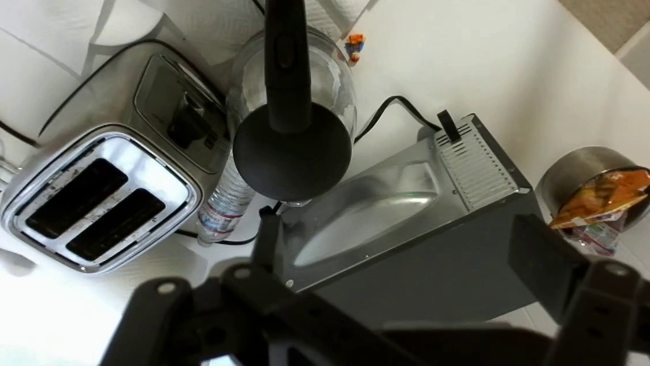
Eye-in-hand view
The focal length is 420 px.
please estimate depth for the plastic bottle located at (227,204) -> Approximately 0.609 metres
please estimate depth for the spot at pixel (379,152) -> Approximately 0.641 metres
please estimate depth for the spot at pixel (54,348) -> Approximately 0.654 metres
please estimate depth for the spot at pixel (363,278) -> Approximately 0.514 metres
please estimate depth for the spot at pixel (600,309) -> Approximately 0.094 metres
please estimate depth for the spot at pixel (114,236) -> Approximately 0.479 metres
